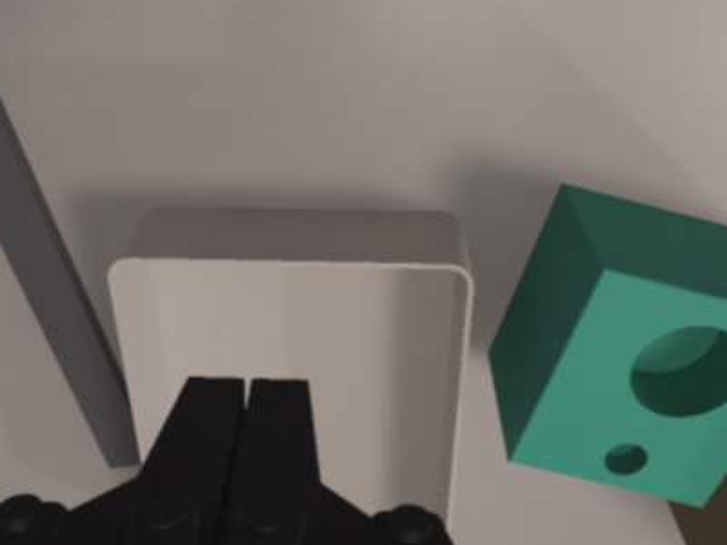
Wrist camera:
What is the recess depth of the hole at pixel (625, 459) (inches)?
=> 0.4 in
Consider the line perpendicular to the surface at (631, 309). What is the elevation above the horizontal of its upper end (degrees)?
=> 90°
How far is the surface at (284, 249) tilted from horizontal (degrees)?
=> 90°
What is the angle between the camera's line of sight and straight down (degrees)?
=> 29°
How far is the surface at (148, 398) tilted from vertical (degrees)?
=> 0°
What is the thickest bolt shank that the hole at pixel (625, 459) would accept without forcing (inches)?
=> 0.5 in
